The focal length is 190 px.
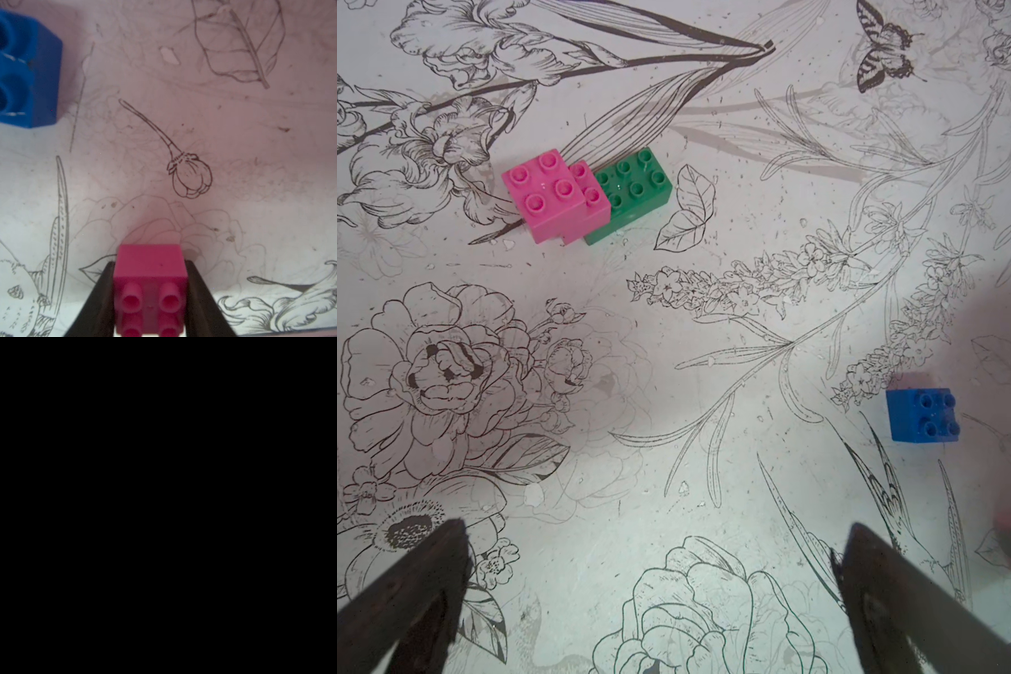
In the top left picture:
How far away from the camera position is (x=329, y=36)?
83 mm

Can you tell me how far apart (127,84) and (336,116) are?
9.3 cm

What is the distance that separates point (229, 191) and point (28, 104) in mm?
89

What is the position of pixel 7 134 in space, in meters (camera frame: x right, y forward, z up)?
(-0.071, 0.076, 0.014)

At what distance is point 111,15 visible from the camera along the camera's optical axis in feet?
0.230

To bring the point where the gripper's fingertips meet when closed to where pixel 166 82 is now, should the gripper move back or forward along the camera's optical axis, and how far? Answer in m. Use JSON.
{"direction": "back", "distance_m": 0.017}

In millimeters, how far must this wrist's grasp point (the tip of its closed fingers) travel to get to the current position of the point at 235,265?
47

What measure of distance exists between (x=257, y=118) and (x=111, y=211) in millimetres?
78

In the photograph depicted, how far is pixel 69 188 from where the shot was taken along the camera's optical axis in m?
0.085

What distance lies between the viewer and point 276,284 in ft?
0.374

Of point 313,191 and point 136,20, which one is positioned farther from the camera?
point 313,191

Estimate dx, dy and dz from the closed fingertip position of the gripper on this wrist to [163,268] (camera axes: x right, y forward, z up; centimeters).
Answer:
(0.7, -1.4, 0.9)

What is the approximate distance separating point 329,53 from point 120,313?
0.133m

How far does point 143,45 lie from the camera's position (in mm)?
74

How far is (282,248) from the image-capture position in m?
0.108

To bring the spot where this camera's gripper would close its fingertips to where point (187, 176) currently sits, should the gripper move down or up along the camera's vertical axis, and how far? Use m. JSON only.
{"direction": "up", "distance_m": 0.045}

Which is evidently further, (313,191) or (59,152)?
(313,191)

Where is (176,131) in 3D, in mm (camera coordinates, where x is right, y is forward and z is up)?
(3, 85, 15)

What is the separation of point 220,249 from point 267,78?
7.9cm

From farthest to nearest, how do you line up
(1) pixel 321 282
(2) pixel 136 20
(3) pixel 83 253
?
(1) pixel 321 282, (3) pixel 83 253, (2) pixel 136 20

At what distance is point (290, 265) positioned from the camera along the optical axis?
112mm

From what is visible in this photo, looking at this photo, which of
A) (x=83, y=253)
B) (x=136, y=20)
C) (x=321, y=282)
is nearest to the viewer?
(x=136, y=20)

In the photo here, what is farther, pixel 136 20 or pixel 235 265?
pixel 235 265

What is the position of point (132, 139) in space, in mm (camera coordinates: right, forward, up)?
(-17, 83, 12)

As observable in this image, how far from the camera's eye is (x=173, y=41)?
7.5cm

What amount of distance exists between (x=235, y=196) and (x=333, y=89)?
59 mm

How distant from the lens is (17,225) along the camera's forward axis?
8.7cm
